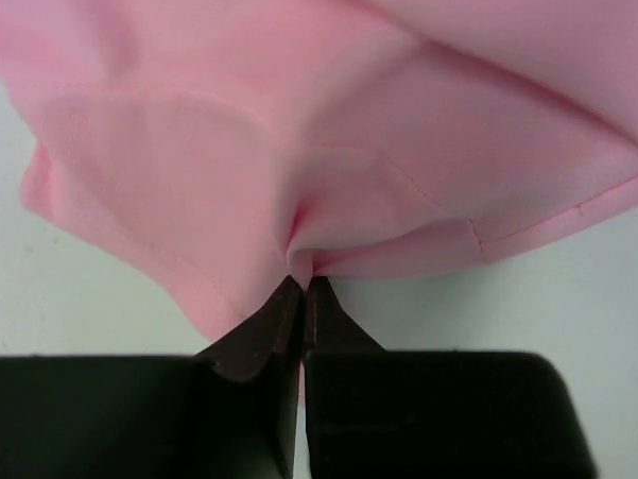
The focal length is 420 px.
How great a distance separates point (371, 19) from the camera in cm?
10.4

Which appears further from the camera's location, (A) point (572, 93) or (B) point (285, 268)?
(B) point (285, 268)

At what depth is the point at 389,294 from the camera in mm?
147

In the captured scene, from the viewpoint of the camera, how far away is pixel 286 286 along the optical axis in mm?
130

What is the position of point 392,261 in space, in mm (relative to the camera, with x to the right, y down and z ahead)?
(24, 7, 134)

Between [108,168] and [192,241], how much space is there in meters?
0.040

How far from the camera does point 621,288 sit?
4.85 inches

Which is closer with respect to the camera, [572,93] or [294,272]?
[572,93]

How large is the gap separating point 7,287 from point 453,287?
0.213 meters

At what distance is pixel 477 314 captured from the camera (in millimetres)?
141

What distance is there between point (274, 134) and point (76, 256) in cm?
11.6

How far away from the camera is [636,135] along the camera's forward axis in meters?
0.099

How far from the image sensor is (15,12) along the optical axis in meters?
0.133

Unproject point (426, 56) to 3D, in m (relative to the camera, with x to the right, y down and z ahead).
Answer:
(0.027, -0.046, 0.105)

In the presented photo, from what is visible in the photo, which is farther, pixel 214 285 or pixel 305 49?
pixel 214 285

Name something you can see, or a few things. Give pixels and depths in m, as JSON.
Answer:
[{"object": "pink t-shirt", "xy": [330, 117], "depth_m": 0.118}]

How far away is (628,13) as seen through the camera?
88mm

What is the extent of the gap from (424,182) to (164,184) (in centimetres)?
9.1
